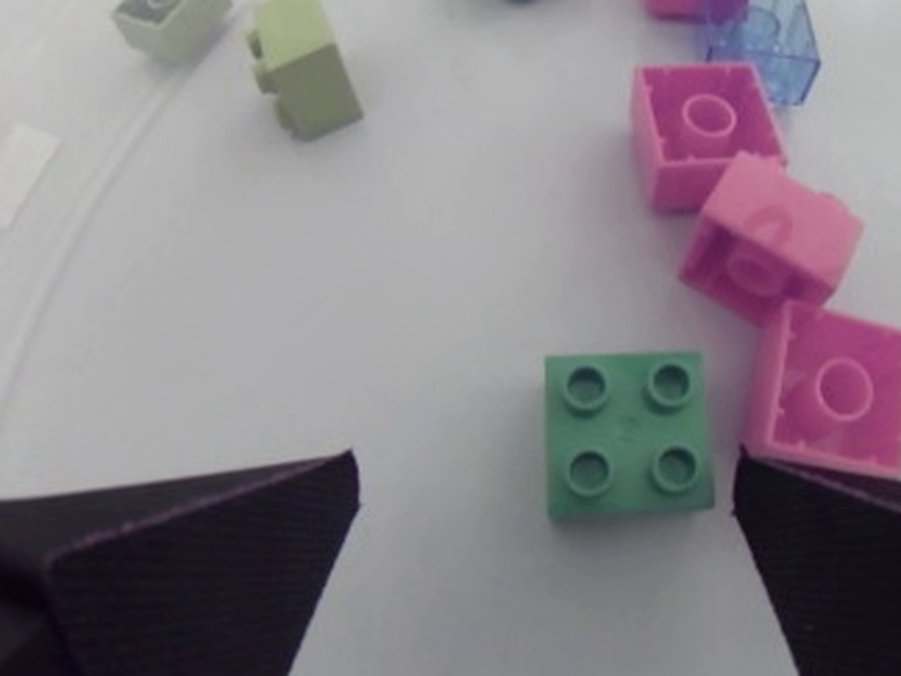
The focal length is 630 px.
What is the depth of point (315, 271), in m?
0.152
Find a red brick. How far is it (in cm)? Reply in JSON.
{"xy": [830, 388], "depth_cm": 12.2}
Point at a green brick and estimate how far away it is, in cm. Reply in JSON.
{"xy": [632, 429], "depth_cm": 11.6}
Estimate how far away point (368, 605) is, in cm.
12.2
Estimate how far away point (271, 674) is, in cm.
6.8
